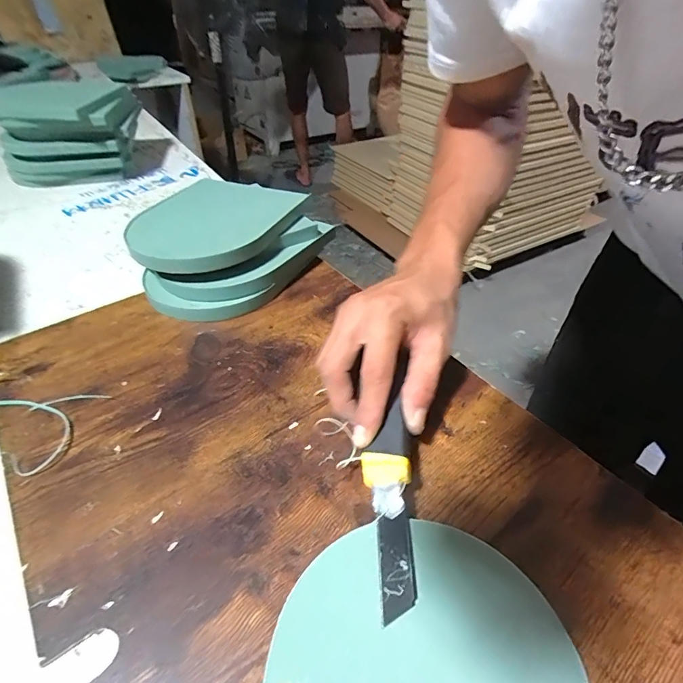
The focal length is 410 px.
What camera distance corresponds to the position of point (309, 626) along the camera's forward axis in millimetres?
202

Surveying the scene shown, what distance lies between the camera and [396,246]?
2.097 m

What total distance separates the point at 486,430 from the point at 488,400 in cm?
2.9

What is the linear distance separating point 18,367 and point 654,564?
1.550 feet

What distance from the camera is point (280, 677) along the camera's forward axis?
18.5cm

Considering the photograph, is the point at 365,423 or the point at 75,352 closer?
the point at 365,423

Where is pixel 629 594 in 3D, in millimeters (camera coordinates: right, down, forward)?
(156, 137, 224)

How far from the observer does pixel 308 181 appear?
9.111ft

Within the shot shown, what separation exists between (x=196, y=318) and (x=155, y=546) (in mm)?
205

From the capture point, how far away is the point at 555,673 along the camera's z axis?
0.186m

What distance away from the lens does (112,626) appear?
213mm

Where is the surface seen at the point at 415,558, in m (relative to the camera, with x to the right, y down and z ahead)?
(0.040, 0.117, 0.223)

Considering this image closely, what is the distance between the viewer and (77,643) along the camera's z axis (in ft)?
0.683

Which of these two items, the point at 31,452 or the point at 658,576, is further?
the point at 31,452

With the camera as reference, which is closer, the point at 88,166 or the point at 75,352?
the point at 75,352

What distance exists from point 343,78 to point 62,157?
2202 millimetres

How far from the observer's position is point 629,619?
215mm

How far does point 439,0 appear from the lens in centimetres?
28.9

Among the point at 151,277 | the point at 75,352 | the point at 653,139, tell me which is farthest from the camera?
the point at 151,277

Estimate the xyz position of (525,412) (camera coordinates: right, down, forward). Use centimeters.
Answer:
(13.9, 5.4, 31.3)

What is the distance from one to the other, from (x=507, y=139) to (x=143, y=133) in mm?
698

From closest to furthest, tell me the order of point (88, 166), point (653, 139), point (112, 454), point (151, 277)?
point (653, 139), point (112, 454), point (151, 277), point (88, 166)

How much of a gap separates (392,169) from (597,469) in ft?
6.184
